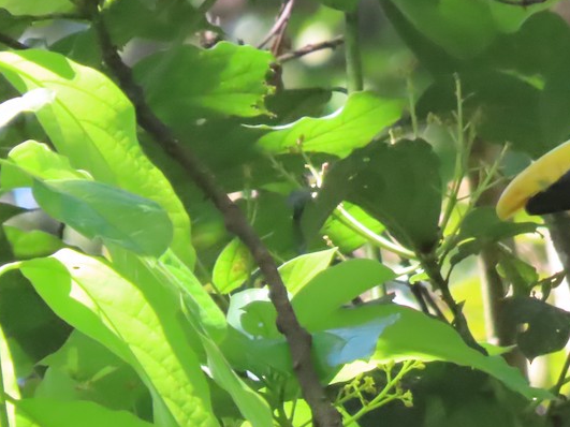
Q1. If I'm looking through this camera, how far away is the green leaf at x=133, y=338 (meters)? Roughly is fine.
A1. 1.2

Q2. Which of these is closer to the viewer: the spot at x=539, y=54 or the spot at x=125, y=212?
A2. spot at x=125, y=212

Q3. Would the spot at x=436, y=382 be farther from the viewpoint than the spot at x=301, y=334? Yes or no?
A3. yes

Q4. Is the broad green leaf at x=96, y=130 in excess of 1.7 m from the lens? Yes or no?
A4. no

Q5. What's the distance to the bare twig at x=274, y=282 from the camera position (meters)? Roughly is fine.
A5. 1.4

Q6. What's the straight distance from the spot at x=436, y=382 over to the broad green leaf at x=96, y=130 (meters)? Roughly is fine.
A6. 0.5

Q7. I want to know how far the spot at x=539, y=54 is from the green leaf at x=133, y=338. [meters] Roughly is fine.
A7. 0.7

